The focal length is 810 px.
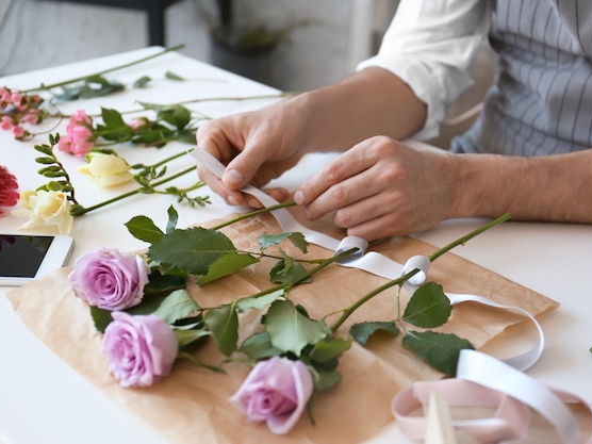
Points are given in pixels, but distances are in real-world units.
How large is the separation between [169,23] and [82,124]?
7.61 ft

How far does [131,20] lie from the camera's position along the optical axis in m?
3.39

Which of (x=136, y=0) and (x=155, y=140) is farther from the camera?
(x=136, y=0)

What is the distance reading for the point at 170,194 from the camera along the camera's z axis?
108 centimetres

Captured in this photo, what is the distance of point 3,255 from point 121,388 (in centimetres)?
29

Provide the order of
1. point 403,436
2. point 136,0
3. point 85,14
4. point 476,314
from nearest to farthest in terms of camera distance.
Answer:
point 403,436 < point 476,314 < point 136,0 < point 85,14

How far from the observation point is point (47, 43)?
346cm

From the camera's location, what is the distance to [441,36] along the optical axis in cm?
139

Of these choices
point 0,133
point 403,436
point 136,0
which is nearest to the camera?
point 403,436

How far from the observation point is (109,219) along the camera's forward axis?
100 centimetres

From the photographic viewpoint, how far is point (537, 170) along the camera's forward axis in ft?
3.38

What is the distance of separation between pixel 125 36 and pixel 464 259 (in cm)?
275

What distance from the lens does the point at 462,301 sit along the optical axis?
83 cm

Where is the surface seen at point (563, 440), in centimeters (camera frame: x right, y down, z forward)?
(21, 17, 63)

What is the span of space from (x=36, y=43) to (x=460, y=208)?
9.44 ft

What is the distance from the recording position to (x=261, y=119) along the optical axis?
1.10 meters

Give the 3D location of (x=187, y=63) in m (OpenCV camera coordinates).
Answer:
(-0.21, -0.31, 1.58)

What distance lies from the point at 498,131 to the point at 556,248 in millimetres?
487

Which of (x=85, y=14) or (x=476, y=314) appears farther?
(x=85, y=14)

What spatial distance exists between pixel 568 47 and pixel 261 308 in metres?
0.75

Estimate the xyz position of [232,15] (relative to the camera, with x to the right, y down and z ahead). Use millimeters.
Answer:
(-260, -849, 3346)

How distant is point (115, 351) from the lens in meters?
0.69

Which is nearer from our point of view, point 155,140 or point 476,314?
point 476,314
